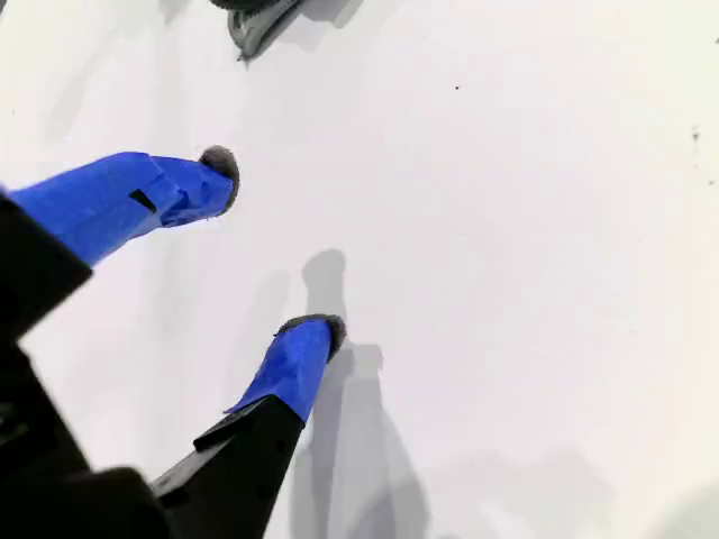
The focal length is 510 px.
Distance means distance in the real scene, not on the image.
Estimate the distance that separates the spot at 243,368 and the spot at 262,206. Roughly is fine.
60 mm
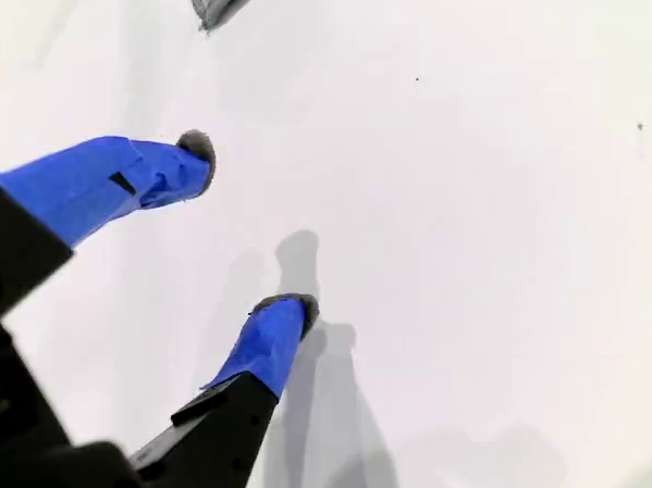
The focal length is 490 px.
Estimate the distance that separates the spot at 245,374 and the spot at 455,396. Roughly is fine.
52 mm
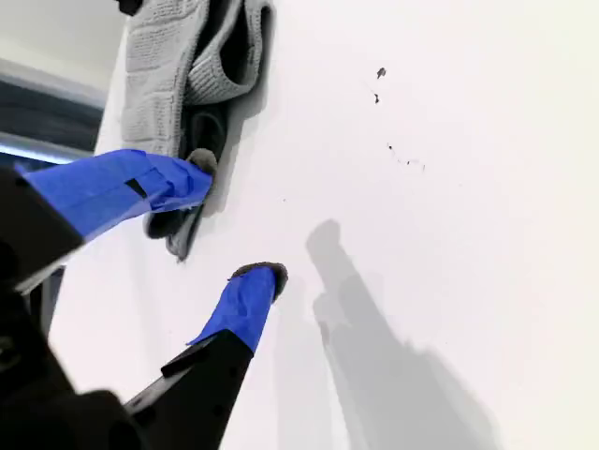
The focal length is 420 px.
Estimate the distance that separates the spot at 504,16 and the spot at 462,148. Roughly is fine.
35 mm
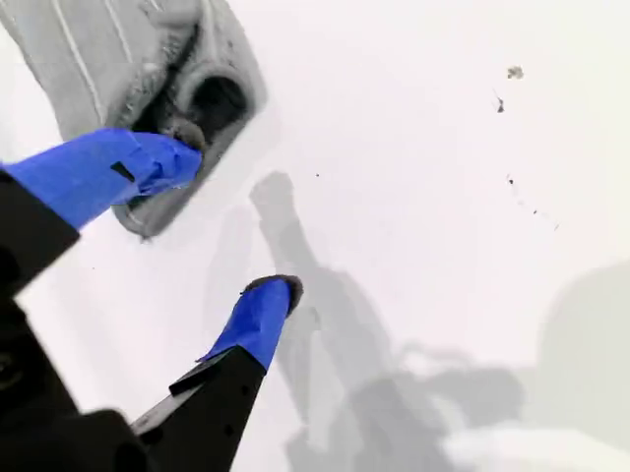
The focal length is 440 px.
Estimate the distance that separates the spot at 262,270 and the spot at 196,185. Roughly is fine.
56 mm
